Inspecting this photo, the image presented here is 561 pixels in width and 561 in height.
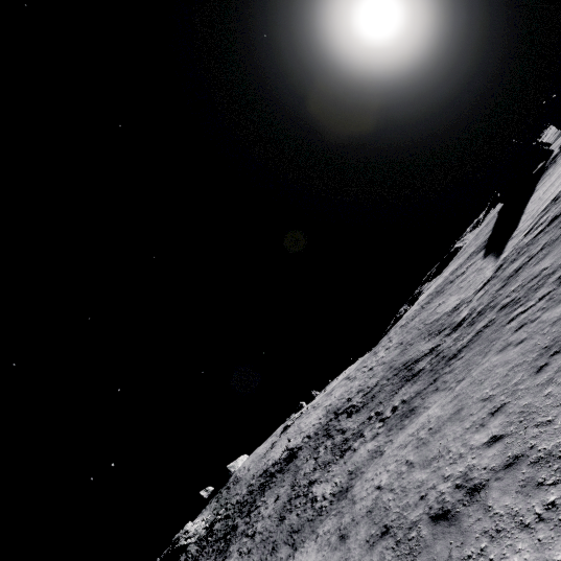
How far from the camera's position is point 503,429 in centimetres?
699

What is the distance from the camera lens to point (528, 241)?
18309 millimetres

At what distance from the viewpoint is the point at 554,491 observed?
15.2ft

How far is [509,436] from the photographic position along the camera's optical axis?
21.7 ft

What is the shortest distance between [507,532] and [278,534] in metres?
18.2

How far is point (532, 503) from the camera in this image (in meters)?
4.82

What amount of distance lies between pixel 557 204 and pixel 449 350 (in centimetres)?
1002

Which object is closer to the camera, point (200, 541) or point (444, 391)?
point (444, 391)

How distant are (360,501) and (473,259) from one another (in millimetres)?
29435

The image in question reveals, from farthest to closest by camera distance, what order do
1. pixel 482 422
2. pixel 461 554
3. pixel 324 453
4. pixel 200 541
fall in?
pixel 200 541 > pixel 324 453 > pixel 482 422 > pixel 461 554

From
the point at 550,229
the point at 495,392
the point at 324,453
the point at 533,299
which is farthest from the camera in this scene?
the point at 324,453

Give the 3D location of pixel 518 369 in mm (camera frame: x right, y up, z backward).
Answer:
(6011, -2281, -8418)

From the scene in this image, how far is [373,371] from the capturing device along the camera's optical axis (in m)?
31.5

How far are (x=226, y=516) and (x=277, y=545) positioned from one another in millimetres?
26462

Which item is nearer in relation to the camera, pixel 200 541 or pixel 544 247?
pixel 544 247

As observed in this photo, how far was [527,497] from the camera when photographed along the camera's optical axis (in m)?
4.98

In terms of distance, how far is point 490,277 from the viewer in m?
21.1

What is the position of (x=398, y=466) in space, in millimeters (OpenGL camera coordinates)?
(3910, -6190, -10742)

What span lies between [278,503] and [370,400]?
10.3 meters

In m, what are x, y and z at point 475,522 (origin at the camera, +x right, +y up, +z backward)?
(3.35, -4.17, -5.53)

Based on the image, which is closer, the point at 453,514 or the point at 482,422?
the point at 453,514

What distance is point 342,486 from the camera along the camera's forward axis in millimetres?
16151

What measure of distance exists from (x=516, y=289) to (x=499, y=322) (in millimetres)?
1998
